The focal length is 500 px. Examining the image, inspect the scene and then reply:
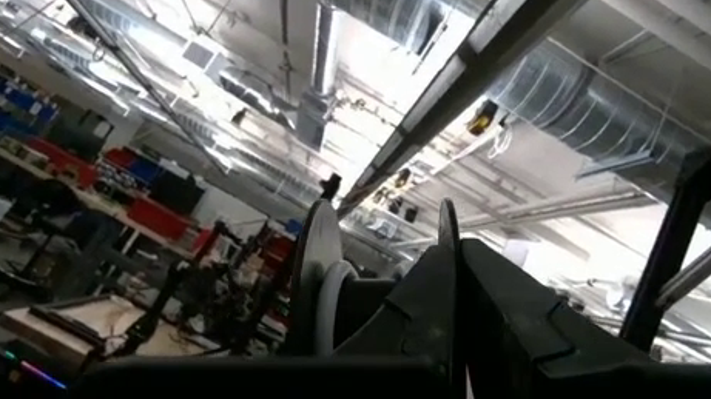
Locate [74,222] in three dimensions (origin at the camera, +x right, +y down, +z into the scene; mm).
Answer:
(-2598, 207, 4915)

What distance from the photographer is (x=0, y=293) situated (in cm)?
448.4

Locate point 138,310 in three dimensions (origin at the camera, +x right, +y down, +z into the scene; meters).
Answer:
(-1.132, 0.579, 2.766)

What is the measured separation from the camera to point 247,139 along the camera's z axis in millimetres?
5627

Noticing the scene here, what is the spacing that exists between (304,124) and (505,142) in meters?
2.374

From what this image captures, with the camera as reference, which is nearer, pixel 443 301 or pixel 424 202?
pixel 443 301

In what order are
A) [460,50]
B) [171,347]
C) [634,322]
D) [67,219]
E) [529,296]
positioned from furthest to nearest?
[67,219] > [171,347] > [460,50] > [634,322] > [529,296]

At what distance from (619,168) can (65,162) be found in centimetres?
489.9

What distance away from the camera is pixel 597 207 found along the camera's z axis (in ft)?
11.955

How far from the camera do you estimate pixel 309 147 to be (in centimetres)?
558.5

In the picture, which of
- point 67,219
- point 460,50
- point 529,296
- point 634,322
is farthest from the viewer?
point 67,219

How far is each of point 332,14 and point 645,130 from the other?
82.51 inches

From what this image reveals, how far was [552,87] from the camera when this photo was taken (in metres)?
2.552

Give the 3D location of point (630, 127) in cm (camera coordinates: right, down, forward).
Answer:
(149.4, -39.3, 256.0)

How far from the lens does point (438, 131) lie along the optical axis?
110.66 inches

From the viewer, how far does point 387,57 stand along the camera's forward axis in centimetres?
361.3

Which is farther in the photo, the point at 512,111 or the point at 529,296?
the point at 512,111

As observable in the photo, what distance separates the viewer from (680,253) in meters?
0.656

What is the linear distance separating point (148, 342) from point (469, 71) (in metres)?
1.780

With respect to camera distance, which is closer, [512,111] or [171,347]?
[171,347]

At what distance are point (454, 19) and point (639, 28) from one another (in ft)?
2.969

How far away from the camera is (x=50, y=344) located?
1957 millimetres

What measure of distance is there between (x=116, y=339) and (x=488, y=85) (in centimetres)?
185.8
